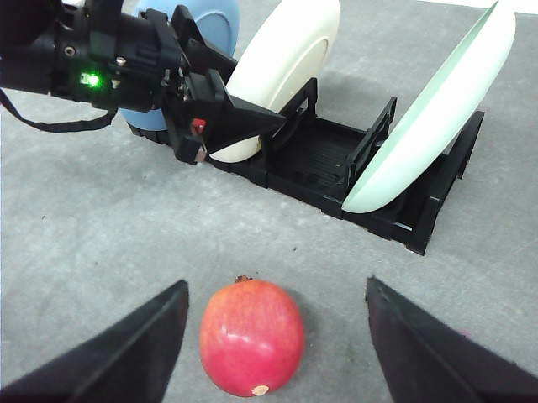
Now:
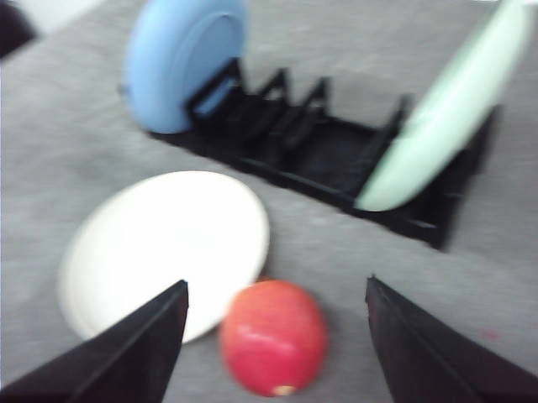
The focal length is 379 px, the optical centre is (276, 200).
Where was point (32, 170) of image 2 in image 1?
[13, 164]
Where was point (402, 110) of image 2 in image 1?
[387, 113]
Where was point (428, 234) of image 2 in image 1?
[406, 236]
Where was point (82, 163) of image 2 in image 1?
[65, 158]
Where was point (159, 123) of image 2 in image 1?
[141, 121]
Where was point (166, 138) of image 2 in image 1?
[147, 135]
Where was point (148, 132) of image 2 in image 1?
[132, 127]
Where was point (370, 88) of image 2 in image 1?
[356, 91]
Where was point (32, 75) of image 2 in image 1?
hidden
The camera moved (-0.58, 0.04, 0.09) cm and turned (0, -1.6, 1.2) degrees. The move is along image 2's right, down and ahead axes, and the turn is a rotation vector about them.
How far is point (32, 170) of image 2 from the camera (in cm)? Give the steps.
In image 1: (13, 164)
Lens distortion: small
Corrected for the turn = (13, 164) rotated by (0, 1.6, -1.2) degrees = (28, 170)
Disparity in x = 28 - 32 = -4 px, too small to triangulate
Estimated depth ≈ 52.5 cm
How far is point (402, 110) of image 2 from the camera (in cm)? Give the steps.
In image 1: (387, 113)
Lens distortion: small
Corrected for the turn = (387, 113) rotated by (0, 1.6, -1.2) degrees = (397, 110)
Disparity in x = 397 - 402 = -5 px, too small to triangulate
Estimated depth ≈ 36.9 cm
